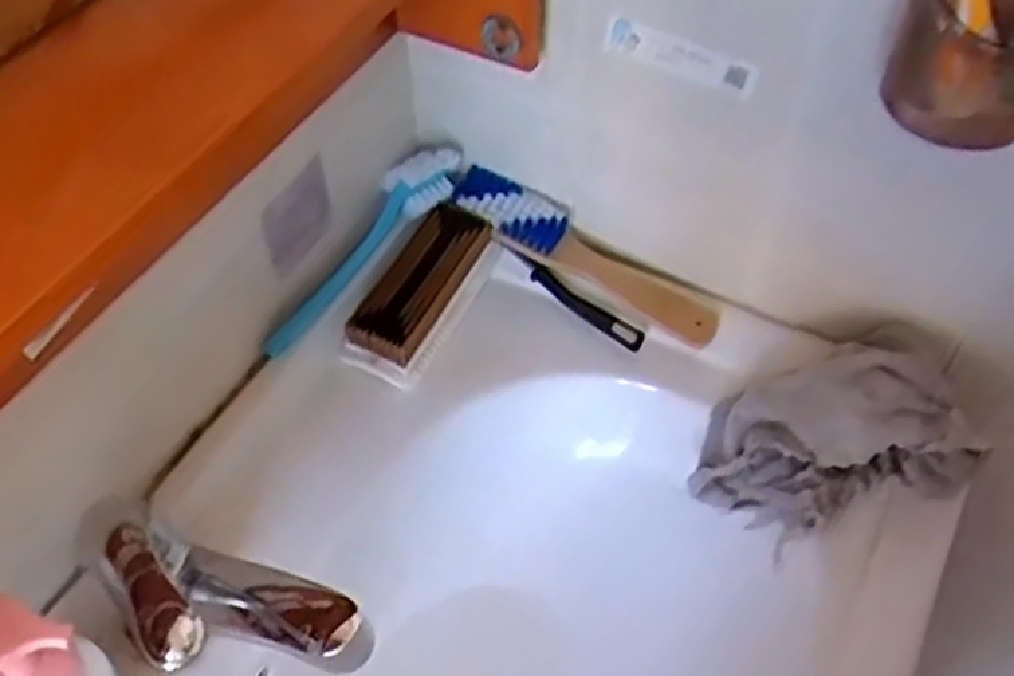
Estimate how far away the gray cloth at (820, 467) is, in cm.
68.7
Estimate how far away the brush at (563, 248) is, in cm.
77.8
